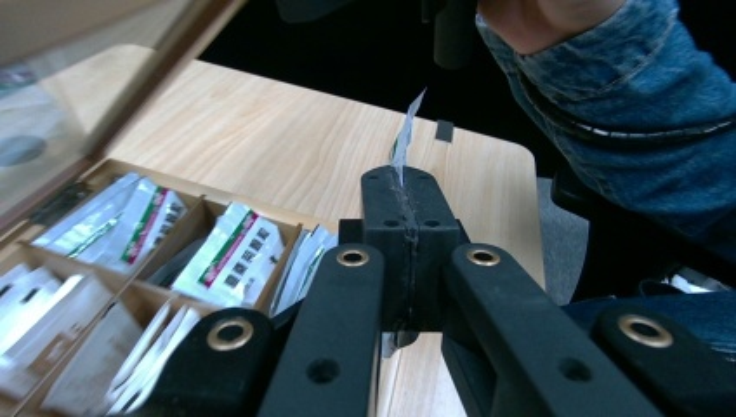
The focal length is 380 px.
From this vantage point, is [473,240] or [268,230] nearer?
[268,230]

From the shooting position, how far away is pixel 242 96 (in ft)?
1.61

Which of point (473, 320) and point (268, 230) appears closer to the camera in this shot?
point (473, 320)

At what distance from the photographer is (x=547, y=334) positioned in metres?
0.06

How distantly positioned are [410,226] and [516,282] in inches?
1.10

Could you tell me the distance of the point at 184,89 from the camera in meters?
0.48

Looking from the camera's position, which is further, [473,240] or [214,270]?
[473,240]

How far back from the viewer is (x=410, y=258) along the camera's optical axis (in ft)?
0.29

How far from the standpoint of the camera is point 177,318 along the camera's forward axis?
19.1 cm

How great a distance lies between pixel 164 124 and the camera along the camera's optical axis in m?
0.42

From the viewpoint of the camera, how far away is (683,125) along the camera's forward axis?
252mm

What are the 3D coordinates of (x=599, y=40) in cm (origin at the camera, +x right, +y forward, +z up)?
(13.3, 21.2, 9.5)

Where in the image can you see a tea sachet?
(405,138)

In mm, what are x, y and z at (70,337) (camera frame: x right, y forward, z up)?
(-150, 189, -66)

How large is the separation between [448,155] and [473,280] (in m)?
0.40

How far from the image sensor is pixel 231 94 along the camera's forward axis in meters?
0.49

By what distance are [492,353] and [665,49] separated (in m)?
0.25
